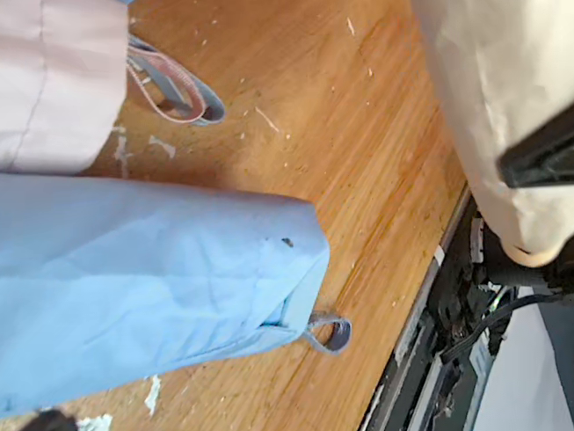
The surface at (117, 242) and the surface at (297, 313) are 4.3 in apart.
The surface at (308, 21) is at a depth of 13.5 in.
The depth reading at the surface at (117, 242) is 7.5 in.
